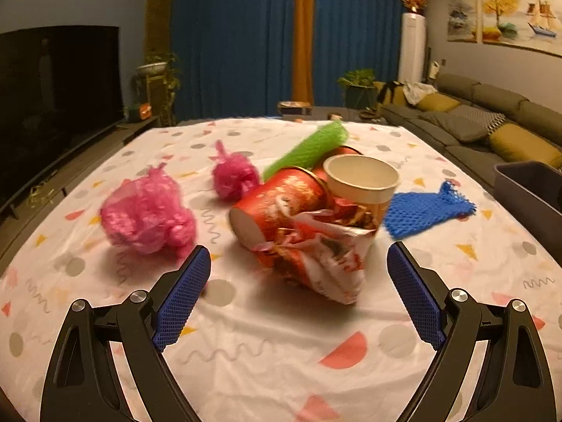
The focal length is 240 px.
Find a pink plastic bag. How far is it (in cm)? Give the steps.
Location: (235, 175)
Endpoints: (213, 181), (245, 157)
Span in pixels = √((245 − 213)² + (181 − 157)²) = 40 px
Real span ≈ 5.1 cm
Distance = focal length × real span ÷ span in pixels = 240 × 5.1 ÷ 40 = 30.6 cm
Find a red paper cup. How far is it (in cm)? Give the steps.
Location: (294, 191)
Endpoints: (233, 231), (318, 178)
Span in pixels = √((318 − 233)² + (231 − 178)²) = 100 px
Real span ≈ 10.0 cm
Distance = focal length × real span ÷ span in pixels = 240 × 10.0 ÷ 100 = 24.0 cm
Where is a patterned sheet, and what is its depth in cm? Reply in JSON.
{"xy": [272, 362], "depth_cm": 13.2}
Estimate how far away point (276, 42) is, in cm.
279.2
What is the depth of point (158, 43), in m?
2.260
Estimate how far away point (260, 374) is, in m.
0.123
